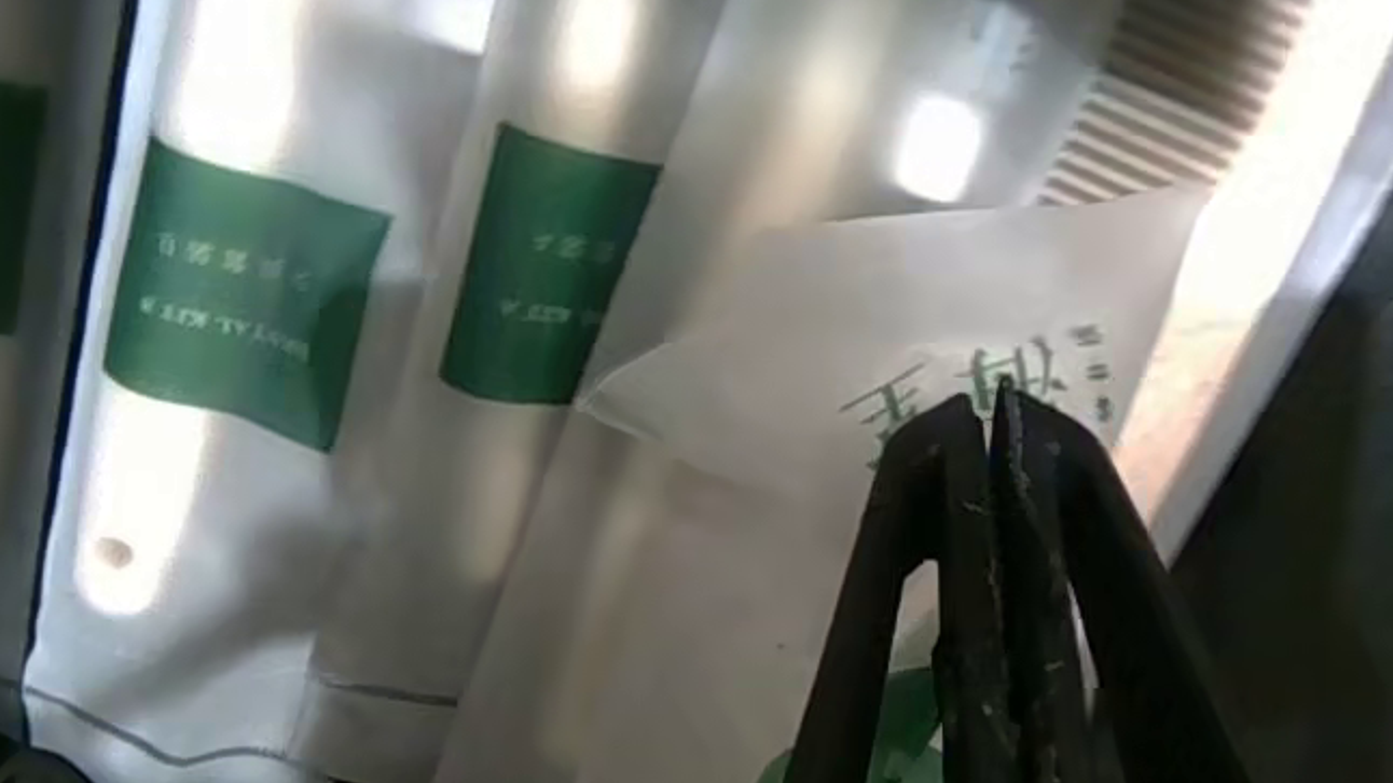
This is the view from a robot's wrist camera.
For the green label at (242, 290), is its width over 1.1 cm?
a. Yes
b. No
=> a
